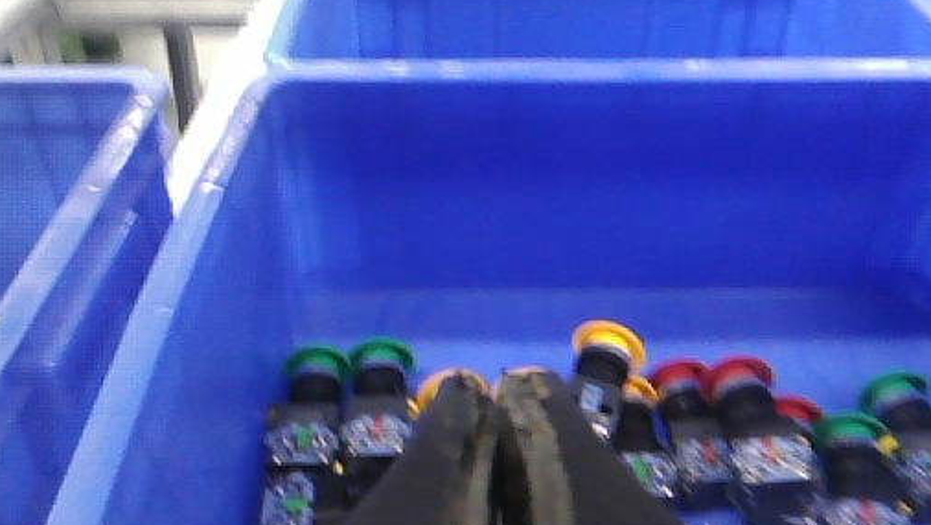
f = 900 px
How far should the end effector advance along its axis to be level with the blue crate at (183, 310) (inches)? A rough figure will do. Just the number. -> 8
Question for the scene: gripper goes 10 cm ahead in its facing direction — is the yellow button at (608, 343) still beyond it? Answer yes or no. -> yes
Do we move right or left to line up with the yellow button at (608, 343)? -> right
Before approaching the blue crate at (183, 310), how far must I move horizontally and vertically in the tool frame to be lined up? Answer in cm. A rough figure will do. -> left by 11 and down by 8
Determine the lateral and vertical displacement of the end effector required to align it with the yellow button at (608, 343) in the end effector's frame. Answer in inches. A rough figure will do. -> right by 2 and down by 6
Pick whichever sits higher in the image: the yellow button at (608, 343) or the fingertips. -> the yellow button at (608, 343)
